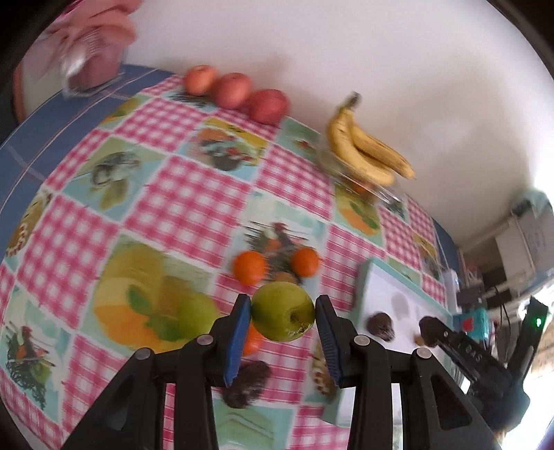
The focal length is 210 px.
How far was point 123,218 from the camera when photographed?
7.29 inches

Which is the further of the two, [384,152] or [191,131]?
[384,152]

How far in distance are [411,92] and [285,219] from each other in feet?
1.276

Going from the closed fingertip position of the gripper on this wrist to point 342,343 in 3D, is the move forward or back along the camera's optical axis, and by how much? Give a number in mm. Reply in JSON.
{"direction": "back", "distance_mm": 58}

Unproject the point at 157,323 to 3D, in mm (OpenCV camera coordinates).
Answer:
(-115, 74, 164)

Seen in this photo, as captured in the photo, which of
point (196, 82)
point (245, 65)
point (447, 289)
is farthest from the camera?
point (447, 289)

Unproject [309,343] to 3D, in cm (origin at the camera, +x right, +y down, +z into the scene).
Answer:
(3.3, 11.3, 22.0)

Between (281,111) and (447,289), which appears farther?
(447,289)

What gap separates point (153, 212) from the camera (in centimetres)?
20.4

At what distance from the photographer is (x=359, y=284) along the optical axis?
268 millimetres

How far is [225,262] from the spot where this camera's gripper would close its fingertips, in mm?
109

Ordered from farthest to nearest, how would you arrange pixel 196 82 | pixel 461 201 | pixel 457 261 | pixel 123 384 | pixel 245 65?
1. pixel 457 261
2. pixel 461 201
3. pixel 245 65
4. pixel 196 82
5. pixel 123 384

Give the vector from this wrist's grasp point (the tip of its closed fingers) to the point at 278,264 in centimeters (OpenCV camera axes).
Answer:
(-0.3, -1.1, 11.7)

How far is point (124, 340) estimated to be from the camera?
14.1cm

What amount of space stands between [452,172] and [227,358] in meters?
0.627

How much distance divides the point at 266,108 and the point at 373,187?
235mm

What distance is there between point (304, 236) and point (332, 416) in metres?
0.225

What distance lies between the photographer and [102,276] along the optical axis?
0.154 meters

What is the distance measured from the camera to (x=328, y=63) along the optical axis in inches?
11.75

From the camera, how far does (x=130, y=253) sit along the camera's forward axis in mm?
177

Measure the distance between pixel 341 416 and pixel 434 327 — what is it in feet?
0.499

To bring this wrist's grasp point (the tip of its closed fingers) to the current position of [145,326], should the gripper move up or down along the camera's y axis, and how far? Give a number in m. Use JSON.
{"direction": "down", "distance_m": 0.042}

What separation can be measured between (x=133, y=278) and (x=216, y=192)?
5.53 inches

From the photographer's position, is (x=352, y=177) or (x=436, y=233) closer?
(x=352, y=177)

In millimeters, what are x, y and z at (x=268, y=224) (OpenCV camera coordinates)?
(-16, -24, 263)

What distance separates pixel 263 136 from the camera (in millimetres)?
337

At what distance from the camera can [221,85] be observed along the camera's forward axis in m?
0.293
